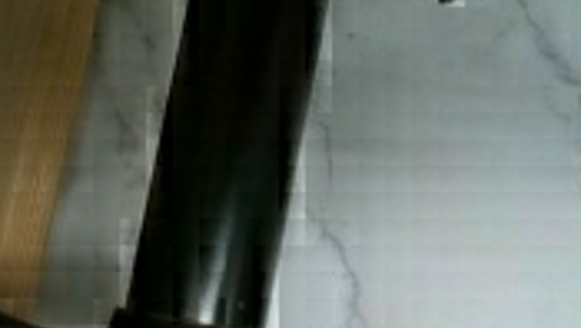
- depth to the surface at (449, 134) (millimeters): 273
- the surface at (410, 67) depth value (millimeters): 275
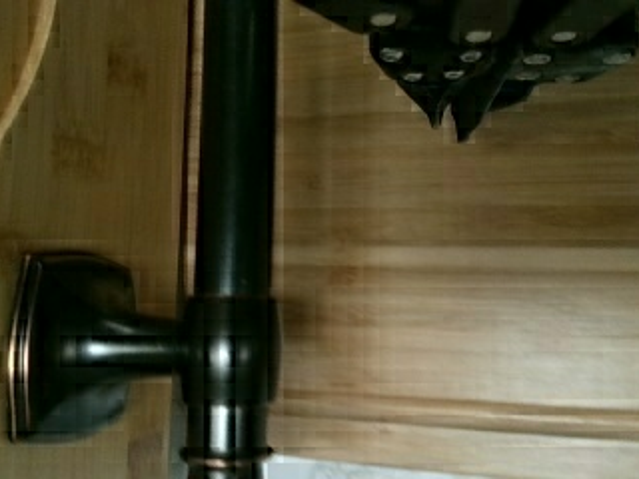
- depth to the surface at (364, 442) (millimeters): 222
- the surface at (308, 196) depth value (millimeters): 240
